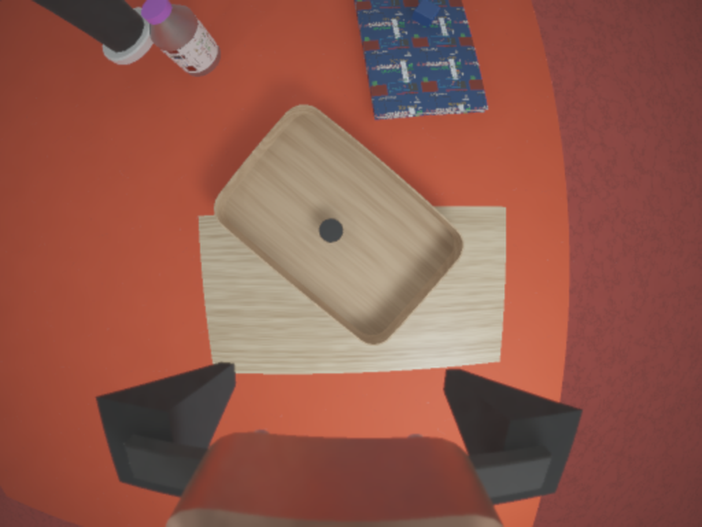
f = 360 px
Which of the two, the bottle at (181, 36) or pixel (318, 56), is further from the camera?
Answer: Pixel (318, 56).
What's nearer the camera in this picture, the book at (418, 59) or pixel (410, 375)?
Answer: The book at (418, 59).
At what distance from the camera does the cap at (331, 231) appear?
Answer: 16 inches.
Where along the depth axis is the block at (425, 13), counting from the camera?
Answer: 14 inches.
